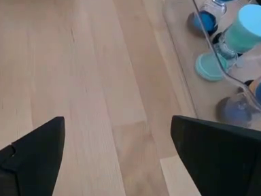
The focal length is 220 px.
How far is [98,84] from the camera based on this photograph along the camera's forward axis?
28.9 cm

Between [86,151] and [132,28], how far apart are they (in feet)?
0.641

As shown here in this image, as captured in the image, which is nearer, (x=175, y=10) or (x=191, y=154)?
(x=191, y=154)

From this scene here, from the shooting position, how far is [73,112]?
0.268m

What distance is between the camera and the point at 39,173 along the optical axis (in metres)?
0.071

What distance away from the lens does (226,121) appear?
298mm

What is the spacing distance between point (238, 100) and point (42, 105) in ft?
0.776

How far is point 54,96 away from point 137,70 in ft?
0.384

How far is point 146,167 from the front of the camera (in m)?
0.262

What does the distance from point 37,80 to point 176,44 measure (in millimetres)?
209

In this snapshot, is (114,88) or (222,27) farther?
(222,27)

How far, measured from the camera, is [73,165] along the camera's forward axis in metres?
0.245

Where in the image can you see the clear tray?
(193, 32)

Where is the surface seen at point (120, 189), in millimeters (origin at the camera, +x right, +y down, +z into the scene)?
(-12, 100, 246)

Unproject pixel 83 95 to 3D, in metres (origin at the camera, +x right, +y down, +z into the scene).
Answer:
(-0.061, -0.003, 0.280)

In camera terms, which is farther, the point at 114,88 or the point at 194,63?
the point at 194,63

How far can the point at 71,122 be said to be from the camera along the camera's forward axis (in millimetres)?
263

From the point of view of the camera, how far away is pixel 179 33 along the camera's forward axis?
0.348m
